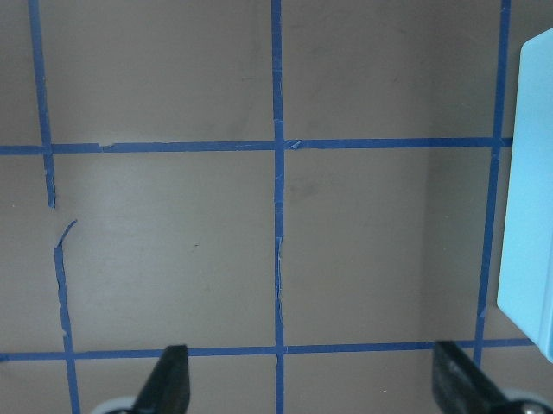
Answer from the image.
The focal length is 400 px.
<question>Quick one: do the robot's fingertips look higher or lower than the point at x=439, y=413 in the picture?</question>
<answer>In the picture, the robot's fingertips appear higher than the point at x=439, y=413.</answer>
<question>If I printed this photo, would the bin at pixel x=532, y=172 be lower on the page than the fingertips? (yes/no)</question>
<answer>No.</answer>
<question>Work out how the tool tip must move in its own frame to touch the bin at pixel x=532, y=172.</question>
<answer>Go 24.2 centimetres to the right, 6.6 centimetres up and 25.1 centimetres forward.</answer>
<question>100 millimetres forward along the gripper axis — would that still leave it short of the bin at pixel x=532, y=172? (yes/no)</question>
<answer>yes</answer>
